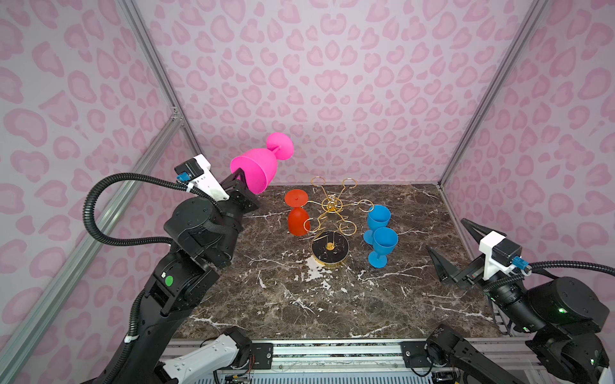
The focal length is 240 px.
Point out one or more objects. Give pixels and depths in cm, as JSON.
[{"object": "gold wire glass rack", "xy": [330, 243], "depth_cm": 97.6}]
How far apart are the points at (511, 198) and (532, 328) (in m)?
0.608
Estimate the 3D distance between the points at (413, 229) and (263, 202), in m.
0.705
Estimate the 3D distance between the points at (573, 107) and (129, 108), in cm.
125.7
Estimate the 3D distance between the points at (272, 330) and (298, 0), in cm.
104.4
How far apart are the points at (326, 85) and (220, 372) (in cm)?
102.8
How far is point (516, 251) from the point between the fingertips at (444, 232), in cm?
14.7
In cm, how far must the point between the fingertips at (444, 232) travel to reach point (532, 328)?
20.1
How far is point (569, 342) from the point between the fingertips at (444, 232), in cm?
23.9
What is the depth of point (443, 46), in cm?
80.6
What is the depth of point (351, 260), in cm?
96.0
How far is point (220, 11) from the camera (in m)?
0.728
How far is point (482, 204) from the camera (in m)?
1.003
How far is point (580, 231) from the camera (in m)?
0.636
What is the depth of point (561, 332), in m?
0.366
